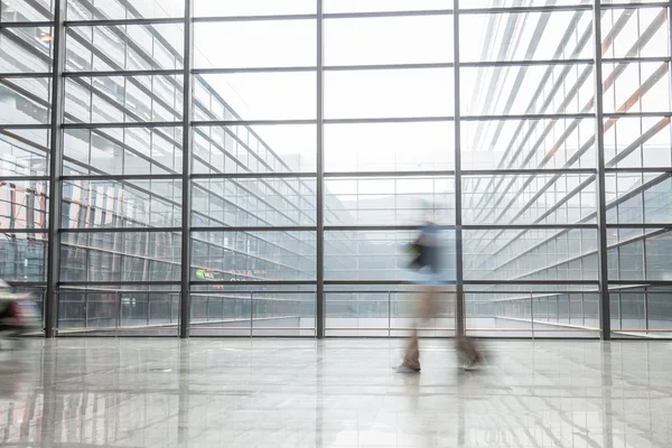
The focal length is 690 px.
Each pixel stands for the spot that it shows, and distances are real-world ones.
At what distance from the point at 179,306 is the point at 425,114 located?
6213 millimetres

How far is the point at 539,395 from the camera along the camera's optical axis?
5422mm

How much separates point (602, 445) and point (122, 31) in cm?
1363

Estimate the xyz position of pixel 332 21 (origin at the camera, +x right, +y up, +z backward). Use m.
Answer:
(-0.08, 4.14, -14.24)

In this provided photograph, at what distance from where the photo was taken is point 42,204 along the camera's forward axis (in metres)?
14.3

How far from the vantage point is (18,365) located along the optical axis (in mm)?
7738

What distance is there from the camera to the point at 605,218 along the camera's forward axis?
13.3m

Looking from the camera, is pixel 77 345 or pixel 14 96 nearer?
pixel 77 345

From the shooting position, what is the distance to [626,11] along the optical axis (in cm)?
1367

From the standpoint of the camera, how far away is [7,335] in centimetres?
898

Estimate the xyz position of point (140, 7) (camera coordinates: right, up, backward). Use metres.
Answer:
(-4.16, 4.62, -14.80)

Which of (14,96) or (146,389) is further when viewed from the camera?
(14,96)

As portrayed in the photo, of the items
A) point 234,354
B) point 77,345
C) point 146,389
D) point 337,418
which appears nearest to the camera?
point 337,418

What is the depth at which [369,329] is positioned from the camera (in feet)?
44.4

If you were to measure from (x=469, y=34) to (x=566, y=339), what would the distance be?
6.29 metres

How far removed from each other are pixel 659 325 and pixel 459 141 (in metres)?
5.08

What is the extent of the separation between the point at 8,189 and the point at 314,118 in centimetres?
641

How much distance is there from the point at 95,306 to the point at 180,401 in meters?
9.65

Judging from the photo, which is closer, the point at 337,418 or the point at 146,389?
the point at 337,418

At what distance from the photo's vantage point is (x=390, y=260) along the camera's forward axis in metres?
14.0

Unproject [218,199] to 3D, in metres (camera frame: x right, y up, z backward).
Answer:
(-2.38, 0.49, -14.16)

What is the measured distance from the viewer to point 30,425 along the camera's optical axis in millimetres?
4145

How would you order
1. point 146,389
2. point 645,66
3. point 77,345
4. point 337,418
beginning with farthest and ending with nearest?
point 645,66 > point 77,345 > point 146,389 > point 337,418
